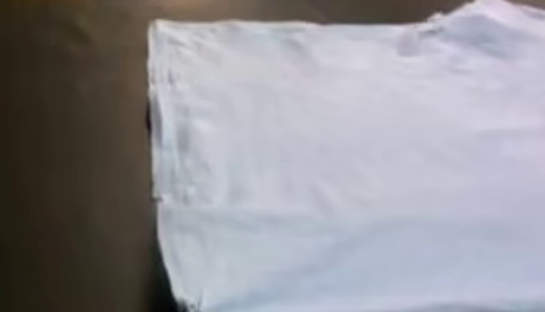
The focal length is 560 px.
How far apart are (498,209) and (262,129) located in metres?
0.16

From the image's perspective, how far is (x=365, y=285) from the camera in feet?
0.96

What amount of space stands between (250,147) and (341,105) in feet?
0.34

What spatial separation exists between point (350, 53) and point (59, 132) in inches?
11.22

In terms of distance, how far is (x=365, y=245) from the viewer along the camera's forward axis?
315mm

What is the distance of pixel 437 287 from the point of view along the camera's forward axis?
293mm

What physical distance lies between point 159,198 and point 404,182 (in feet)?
0.52

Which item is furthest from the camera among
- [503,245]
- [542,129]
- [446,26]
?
[446,26]

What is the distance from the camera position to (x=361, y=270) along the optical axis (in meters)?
0.30

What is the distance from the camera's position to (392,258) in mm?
309

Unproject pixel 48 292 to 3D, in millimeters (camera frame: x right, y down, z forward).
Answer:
(-111, 68, 258)

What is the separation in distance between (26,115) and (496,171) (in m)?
0.33

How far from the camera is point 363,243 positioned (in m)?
0.32

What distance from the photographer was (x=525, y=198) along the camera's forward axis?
1.242 feet

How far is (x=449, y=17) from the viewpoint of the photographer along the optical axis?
0.63m

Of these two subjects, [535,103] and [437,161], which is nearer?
[437,161]

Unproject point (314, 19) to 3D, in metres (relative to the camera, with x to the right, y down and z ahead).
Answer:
(0.042, -0.147, 0.630)

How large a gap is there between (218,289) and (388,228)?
11.0 cm

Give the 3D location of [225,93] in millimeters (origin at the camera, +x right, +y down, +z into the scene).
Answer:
(-39, -50, 450)

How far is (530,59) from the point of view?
1.897 feet

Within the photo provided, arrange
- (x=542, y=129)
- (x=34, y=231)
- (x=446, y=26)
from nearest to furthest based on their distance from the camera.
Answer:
(x=34, y=231) < (x=542, y=129) < (x=446, y=26)

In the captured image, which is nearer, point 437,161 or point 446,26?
point 437,161

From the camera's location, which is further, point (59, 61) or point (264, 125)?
point (59, 61)
